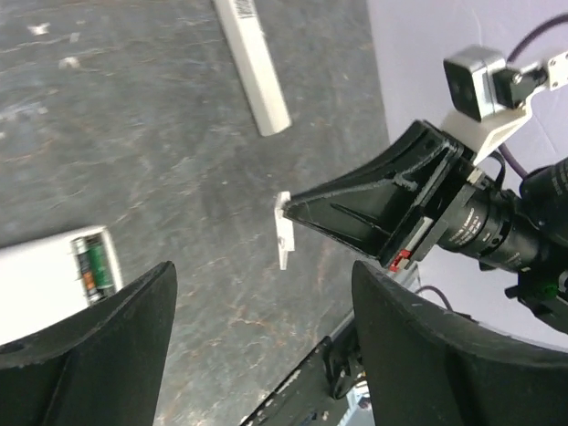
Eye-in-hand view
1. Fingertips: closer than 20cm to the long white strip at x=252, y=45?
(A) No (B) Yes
A
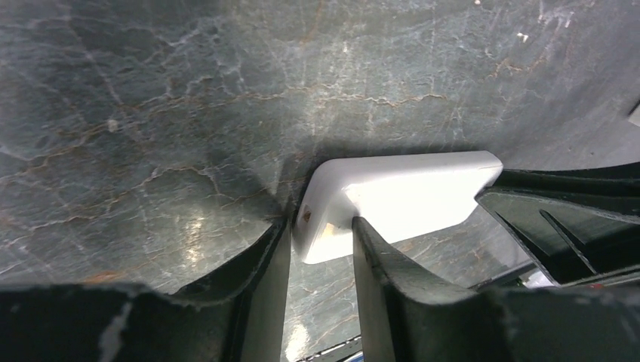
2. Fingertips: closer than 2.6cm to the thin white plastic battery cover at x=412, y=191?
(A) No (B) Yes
A
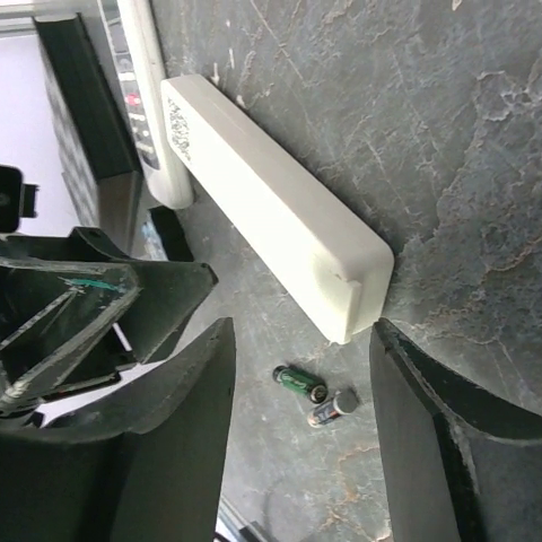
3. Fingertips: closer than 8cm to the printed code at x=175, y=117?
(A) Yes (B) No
B
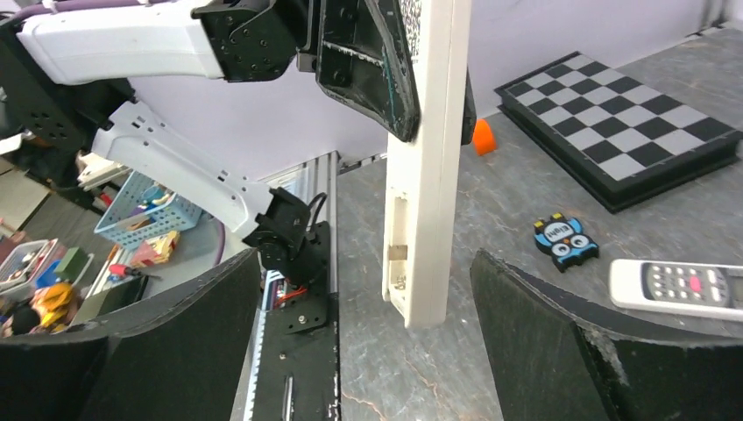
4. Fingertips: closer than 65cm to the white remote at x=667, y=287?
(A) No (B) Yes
B
